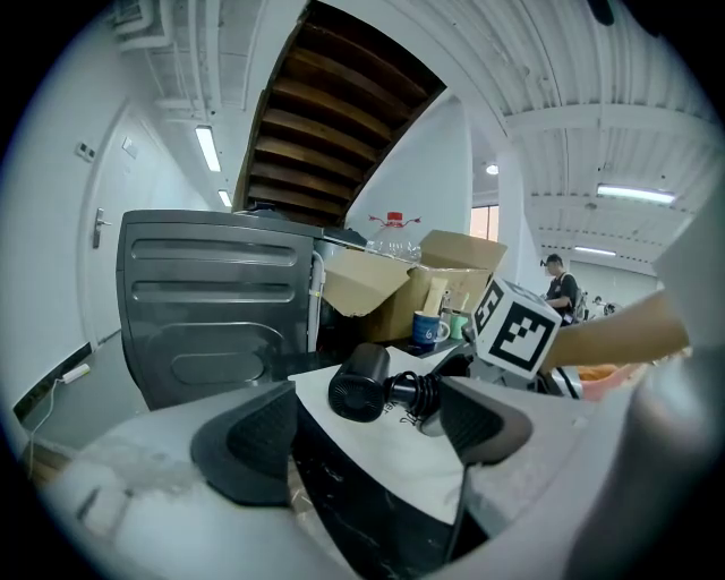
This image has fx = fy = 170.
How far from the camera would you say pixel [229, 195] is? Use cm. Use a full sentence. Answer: From where the picture was taken, pixel [229, 195] is about 292.2 cm away.
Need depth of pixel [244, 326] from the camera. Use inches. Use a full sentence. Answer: Measured from the camera, pixel [244, 326] is 14.3 in away.
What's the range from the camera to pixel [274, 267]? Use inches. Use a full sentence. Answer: Measured from the camera, pixel [274, 267] is 15.2 in away.
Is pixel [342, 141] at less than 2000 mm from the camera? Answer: Yes.
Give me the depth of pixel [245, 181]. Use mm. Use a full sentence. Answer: Pixel [245, 181] is at a depth of 1329 mm.
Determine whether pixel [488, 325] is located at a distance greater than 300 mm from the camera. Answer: No.
